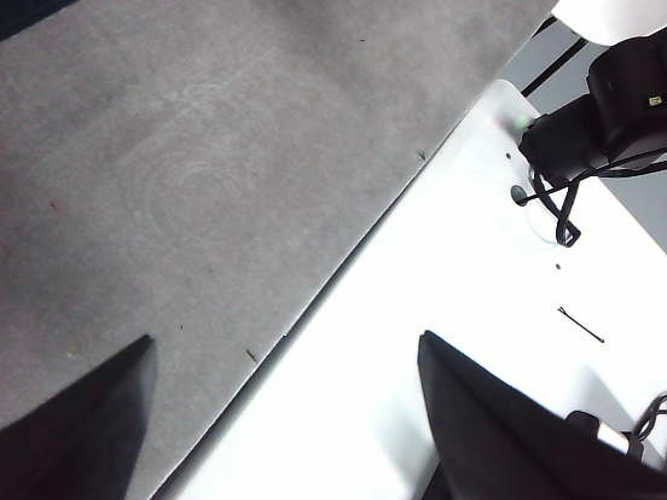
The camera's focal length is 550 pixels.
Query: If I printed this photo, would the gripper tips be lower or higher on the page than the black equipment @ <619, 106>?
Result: The gripper tips are lower in the photo.
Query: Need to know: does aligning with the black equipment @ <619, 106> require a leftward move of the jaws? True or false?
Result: False.
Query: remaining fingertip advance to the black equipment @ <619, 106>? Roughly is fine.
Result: Looks like 11 in.
